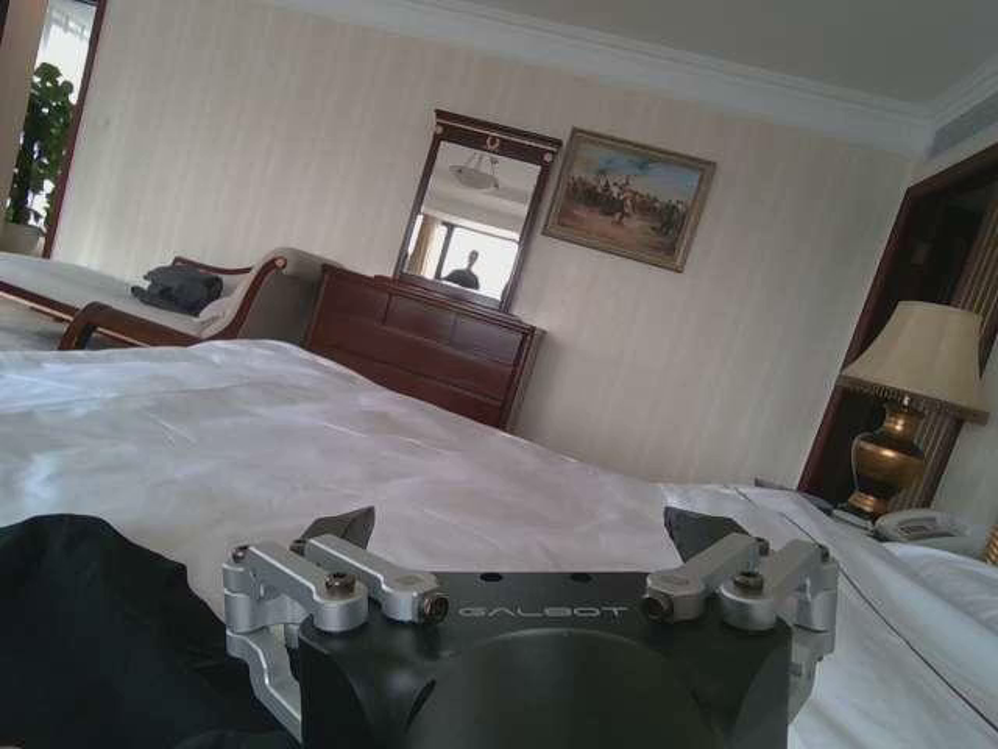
Input: Edge to edge, how wide is the black cloth near column 184, row 289?
Output: 1.3 feet or so.
Input: Determine the distance from the dark shirt near column 462, row 276 to the black cloth near column 184, row 289.
Output: Around 4.9 feet, point to point.
Input: Depth of the dark shirt near column 462, row 276 from the viewer?
Output: Looks like 11.5 feet.
Input: Guess how far the dresser near column 456, row 354 is from the lens.
Output: The camera is 10.1 feet from the dresser near column 456, row 354.
